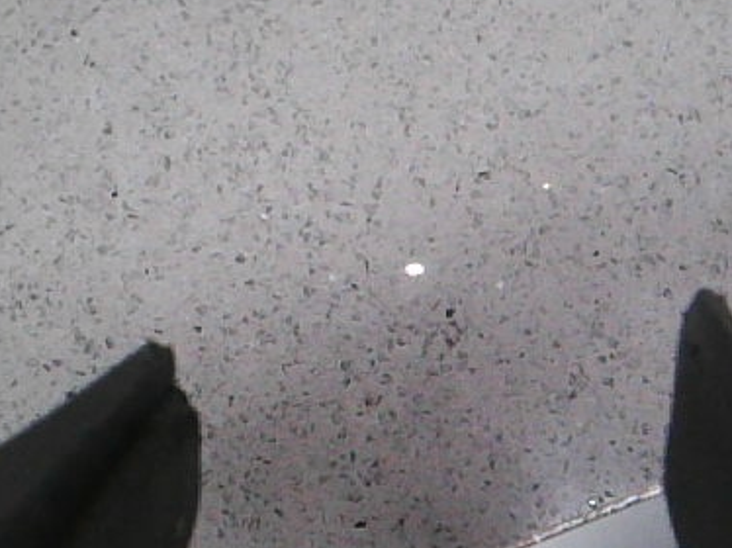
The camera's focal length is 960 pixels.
3D distance between the spot at (437,451) and the spot at (282,370)	0.046 meters
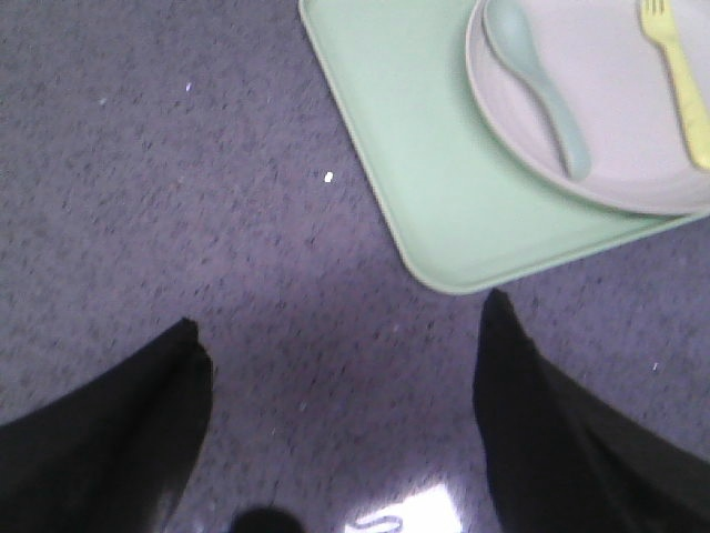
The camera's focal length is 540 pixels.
3D distance between the plate at (621,100) and the spot at (72,237)	0.375 meters
